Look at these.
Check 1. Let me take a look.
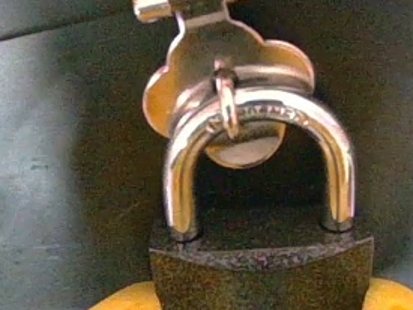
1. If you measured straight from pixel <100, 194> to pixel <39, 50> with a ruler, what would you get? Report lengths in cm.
approx. 2.3 cm
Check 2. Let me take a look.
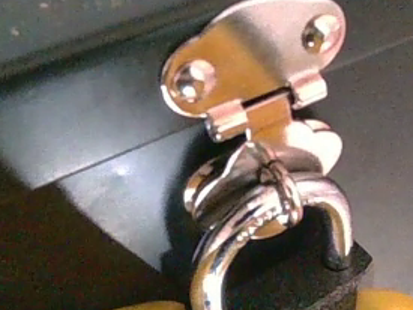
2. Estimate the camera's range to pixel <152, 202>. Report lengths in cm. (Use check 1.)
approx. 8.6 cm
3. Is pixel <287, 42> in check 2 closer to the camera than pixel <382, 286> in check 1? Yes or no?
yes
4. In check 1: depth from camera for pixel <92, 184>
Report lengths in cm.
approx. 8.4 cm
